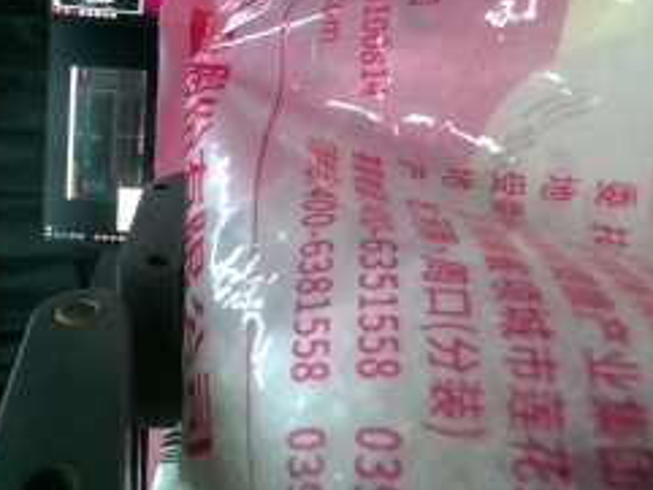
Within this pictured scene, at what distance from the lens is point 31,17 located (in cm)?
184.8

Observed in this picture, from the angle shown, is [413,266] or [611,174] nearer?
[413,266]

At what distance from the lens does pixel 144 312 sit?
8.6 cm

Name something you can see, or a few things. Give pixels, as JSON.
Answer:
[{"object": "bag", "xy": [499, 234]}]

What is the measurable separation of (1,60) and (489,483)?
221.6cm

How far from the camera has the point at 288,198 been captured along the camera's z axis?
3.56 inches

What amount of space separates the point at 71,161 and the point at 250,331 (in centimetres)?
175.2

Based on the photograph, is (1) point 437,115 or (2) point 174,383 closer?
(2) point 174,383

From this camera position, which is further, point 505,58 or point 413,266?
point 505,58

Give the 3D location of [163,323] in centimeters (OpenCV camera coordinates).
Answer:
(-2.4, 1.2, 8.5)

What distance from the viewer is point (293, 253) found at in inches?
3.33

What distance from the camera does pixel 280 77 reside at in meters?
0.132

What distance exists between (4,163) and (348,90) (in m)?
2.141

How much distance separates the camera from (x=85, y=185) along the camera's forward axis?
65.47 inches

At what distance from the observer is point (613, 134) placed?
0.363 ft

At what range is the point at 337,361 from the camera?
7.4 centimetres

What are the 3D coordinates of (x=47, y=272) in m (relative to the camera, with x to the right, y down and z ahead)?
(-1.012, 0.100, 2.013)
